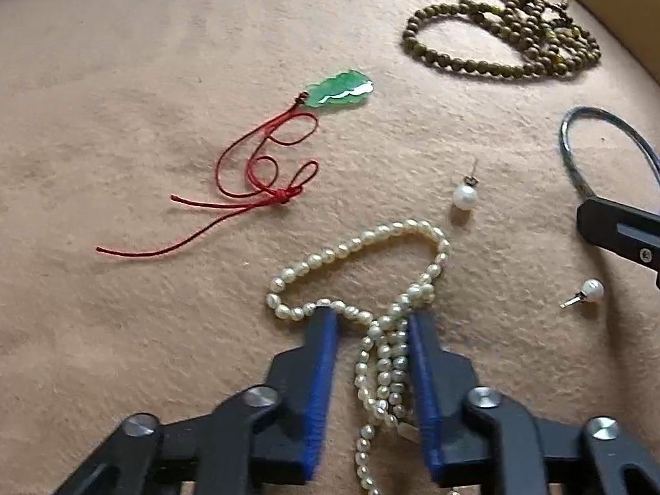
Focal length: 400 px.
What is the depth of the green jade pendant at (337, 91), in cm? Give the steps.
Actual span ≈ 2.9 cm
Edges: (306, 97), (373, 85)
Apparent span = √((373 − 306)² + (97 − 85)²) = 68 px
Depth = focal length × actual span ÷ apparent span = 400 × 2.9 ÷ 68 = 17.1 cm
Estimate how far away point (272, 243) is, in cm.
12.9
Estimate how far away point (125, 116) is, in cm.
14.7
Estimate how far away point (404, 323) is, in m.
0.12
